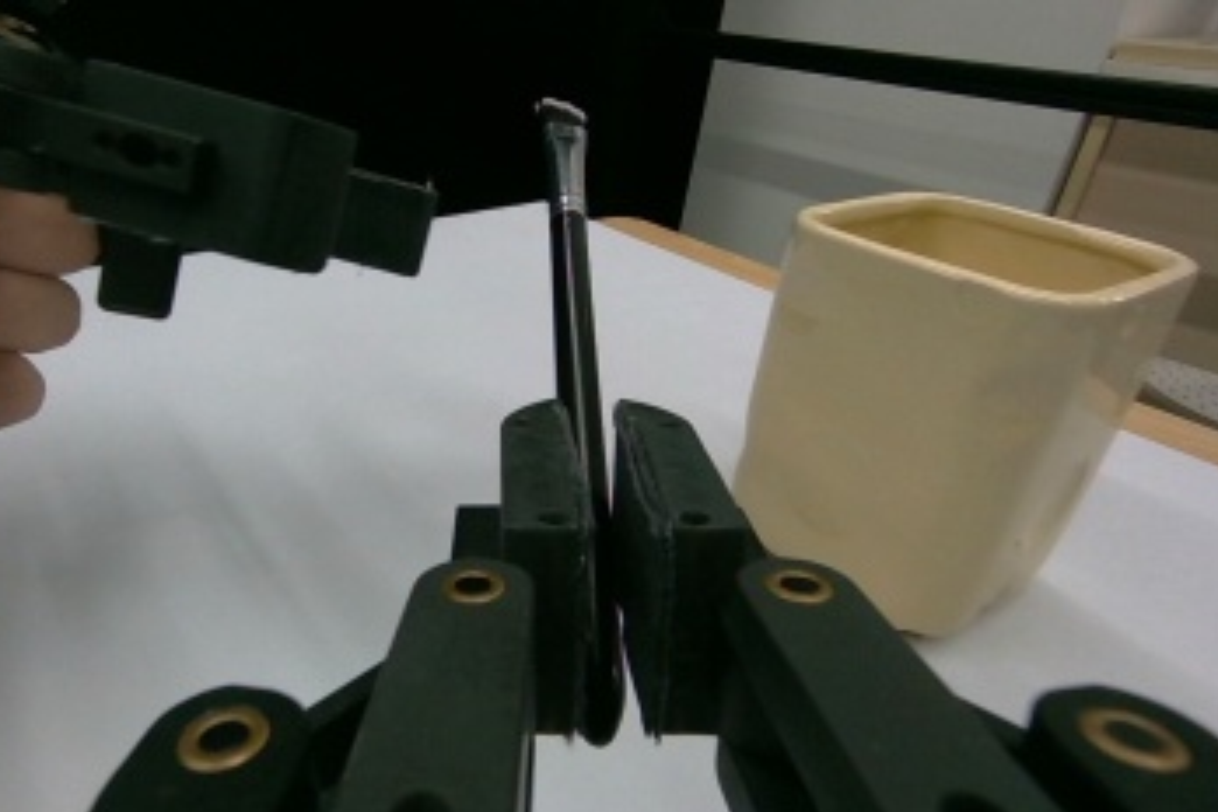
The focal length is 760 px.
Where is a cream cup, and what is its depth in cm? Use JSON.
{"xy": [953, 404], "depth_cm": 18.1}
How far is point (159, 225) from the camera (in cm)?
11.4
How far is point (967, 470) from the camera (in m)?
0.185
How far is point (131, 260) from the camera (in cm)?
19.5
